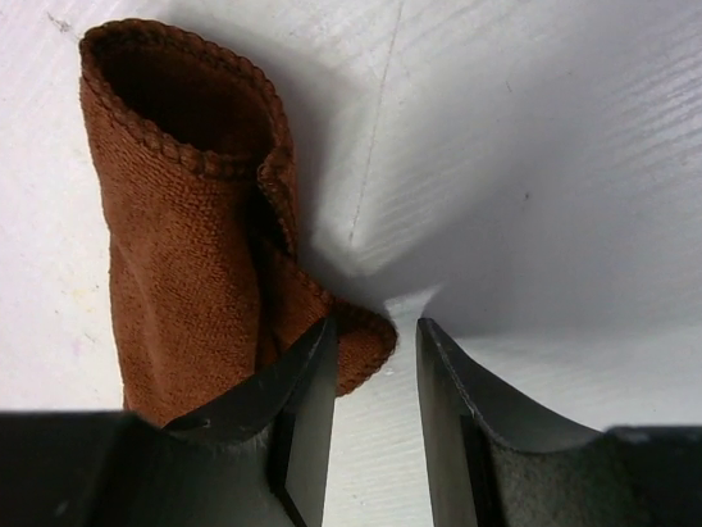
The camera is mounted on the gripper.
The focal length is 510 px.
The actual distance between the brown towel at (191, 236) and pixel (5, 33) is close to 3 in.
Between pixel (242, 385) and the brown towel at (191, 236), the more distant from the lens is the brown towel at (191, 236).
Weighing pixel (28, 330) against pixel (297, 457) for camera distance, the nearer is pixel (297, 457).
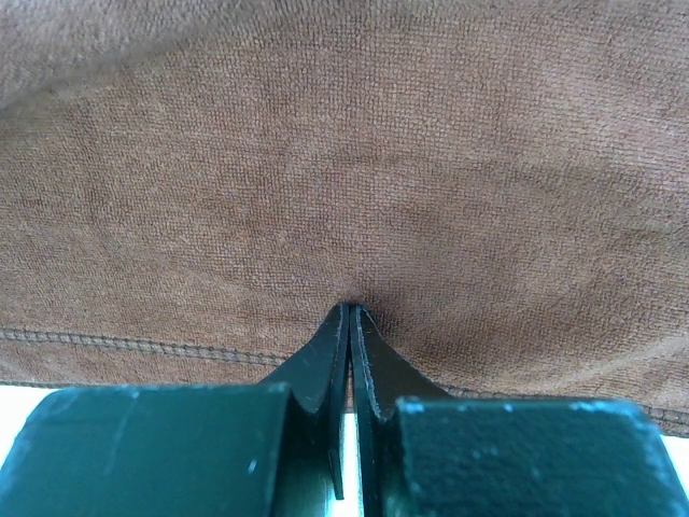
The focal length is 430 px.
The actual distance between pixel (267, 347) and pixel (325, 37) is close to 4 in.
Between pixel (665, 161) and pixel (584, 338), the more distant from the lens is pixel (584, 338).
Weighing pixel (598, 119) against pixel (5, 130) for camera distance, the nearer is pixel (598, 119).
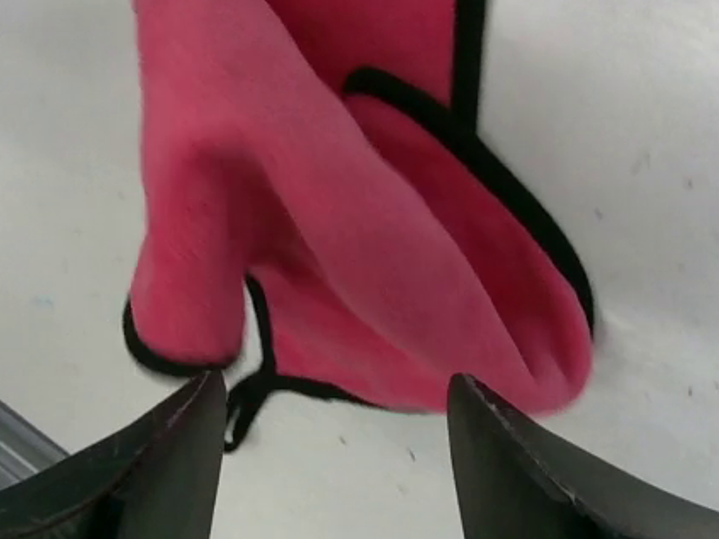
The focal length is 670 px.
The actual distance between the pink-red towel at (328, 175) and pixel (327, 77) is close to 3 in.
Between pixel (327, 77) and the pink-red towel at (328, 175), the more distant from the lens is pixel (327, 77).
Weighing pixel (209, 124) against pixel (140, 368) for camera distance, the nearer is pixel (209, 124).
